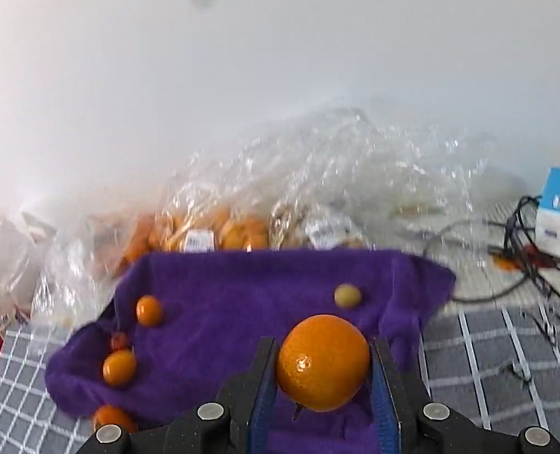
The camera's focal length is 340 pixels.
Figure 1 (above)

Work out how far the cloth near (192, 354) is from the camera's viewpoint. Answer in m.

0.313 m

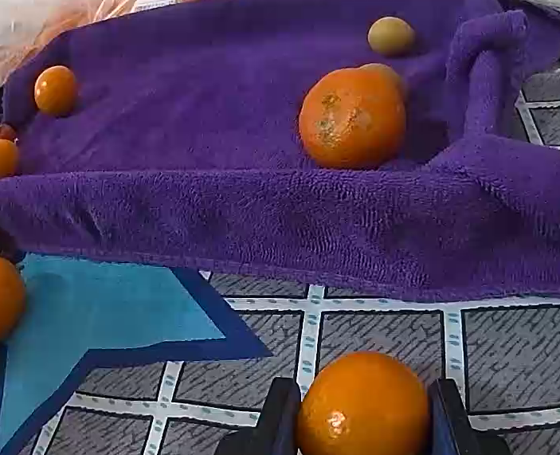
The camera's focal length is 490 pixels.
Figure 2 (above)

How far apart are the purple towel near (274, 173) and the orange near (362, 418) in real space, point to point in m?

0.075 m

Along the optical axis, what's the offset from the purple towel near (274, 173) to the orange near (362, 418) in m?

-0.046 m

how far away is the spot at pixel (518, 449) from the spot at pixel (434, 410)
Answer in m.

0.027 m

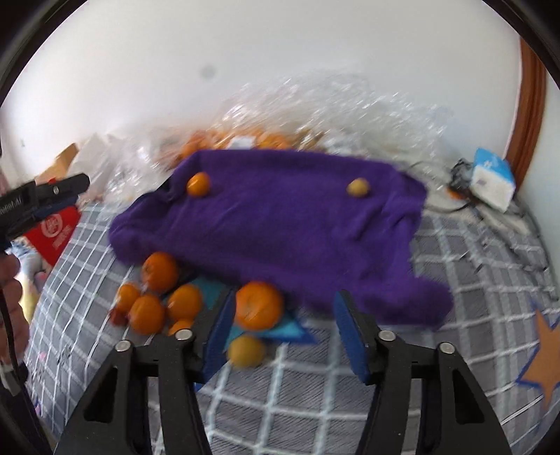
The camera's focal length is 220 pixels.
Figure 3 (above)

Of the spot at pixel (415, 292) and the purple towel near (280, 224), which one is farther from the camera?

the purple towel near (280, 224)

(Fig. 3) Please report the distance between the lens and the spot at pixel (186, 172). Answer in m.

0.315 m

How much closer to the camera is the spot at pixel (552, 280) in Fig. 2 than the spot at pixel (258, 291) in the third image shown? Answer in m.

0.037 m

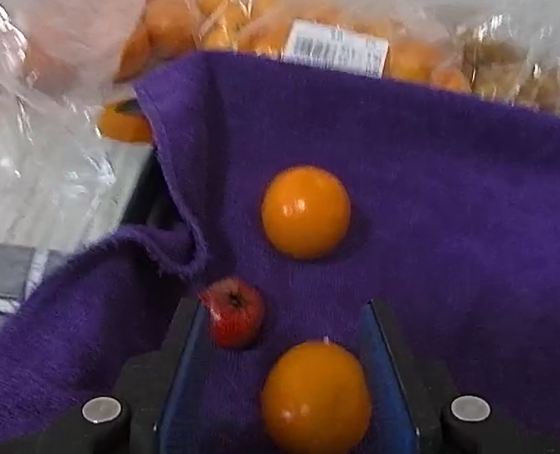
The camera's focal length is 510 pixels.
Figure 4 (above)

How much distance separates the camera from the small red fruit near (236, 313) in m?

0.157 m

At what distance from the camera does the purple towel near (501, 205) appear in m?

0.238 m

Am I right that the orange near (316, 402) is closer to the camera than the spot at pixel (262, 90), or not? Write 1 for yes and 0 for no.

1

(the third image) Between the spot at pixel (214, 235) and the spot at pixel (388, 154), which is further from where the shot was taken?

the spot at pixel (388, 154)

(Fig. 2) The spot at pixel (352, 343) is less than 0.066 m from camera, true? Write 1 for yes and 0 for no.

0

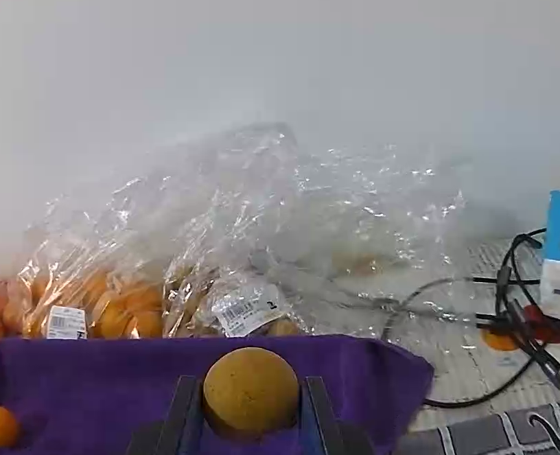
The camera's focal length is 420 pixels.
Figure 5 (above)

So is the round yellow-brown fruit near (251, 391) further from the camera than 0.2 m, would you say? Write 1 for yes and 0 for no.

0

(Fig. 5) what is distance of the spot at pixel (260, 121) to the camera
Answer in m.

0.388 m

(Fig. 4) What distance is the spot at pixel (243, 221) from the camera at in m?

0.205 m

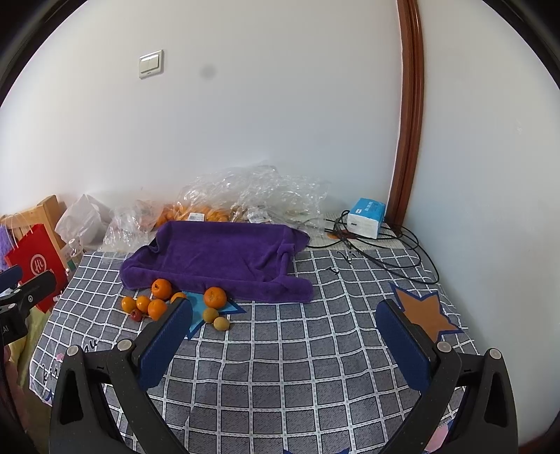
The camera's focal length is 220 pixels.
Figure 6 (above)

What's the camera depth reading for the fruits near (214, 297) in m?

0.345 m

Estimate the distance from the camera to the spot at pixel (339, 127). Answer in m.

0.568 m

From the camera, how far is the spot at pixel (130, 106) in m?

0.468 m

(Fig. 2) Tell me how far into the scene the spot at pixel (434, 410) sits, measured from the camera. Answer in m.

0.102 m

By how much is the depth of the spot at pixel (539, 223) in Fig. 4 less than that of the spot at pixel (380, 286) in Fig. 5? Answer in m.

0.118 m

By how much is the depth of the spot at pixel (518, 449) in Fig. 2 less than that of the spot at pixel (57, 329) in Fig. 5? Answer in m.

0.250 m

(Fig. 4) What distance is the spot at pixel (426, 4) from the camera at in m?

0.301 m

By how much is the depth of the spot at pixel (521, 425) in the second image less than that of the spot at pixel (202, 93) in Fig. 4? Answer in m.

0.114 m

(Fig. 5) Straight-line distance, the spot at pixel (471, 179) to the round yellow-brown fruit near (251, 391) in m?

0.375 m

